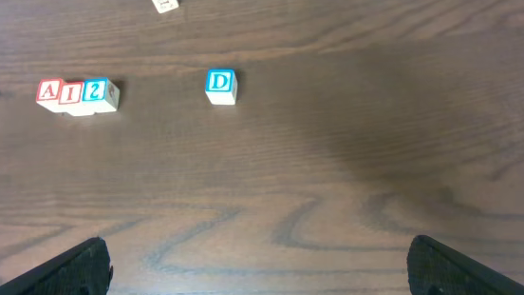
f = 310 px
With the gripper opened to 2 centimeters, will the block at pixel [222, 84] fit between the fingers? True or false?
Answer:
False
